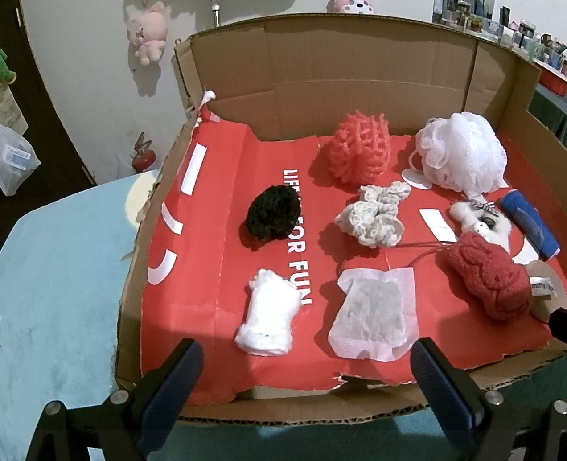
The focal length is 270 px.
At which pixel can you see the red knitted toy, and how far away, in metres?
(490,278), 0.133 metres

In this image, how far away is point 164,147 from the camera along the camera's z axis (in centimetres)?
123.6

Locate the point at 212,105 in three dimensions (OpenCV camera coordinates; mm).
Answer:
(-73, -127, 251)

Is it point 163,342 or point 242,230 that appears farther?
point 242,230

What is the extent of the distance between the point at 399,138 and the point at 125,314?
296 mm

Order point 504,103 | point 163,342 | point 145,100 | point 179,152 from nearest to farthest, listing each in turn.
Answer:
point 163,342 < point 179,152 < point 504,103 < point 145,100

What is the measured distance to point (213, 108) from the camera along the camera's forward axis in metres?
0.253

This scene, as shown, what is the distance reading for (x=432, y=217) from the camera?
0.650ft

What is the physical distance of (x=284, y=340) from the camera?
0.139 m

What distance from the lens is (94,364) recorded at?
15.4cm

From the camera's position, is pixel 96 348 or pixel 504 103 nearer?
pixel 96 348

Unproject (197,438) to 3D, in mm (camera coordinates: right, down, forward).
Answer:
(-54, 119, 120)

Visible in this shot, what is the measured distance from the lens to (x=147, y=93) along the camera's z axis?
1003 mm

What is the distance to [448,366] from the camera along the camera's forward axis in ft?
0.232

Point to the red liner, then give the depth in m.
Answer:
[199, 277], 0.163 m

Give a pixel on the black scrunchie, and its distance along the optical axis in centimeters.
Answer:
(270, 213), 17.4 centimeters

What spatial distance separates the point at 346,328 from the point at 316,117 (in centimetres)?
21.7

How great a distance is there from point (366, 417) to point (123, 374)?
0.346 feet

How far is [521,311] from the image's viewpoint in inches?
4.72

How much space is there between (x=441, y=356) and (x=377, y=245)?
0.374ft
